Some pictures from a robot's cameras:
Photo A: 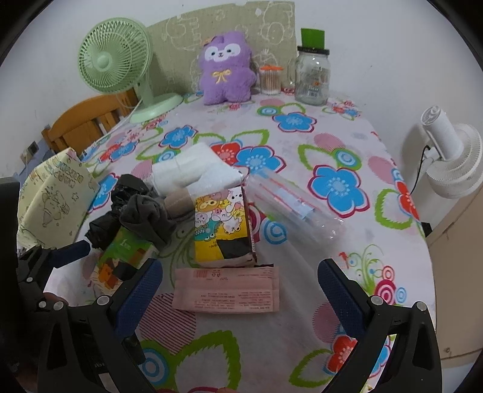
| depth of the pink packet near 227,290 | 14 cm |
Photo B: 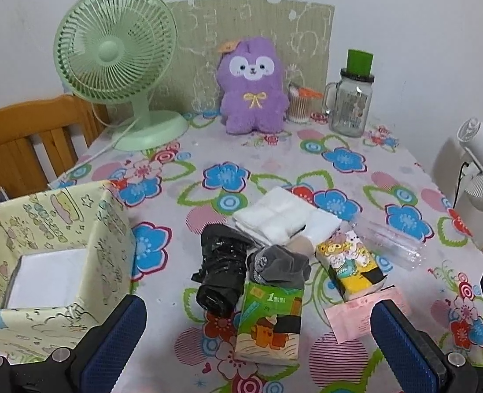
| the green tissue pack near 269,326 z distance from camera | 21 cm |
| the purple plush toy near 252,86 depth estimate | 50 cm |
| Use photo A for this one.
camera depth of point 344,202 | 19 cm |
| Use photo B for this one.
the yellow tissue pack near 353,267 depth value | 25 cm |
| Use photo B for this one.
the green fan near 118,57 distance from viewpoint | 35 cm |
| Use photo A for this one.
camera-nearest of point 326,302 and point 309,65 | Point 326,302 |
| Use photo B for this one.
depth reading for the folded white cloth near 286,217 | 31 cm |
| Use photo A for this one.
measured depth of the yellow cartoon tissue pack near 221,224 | 16 cm |
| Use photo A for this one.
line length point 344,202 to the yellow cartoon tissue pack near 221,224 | 14 cm |
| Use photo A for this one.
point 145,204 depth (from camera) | 15 cm |
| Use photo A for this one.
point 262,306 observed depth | 13 cm |
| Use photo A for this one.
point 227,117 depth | 34 cm |
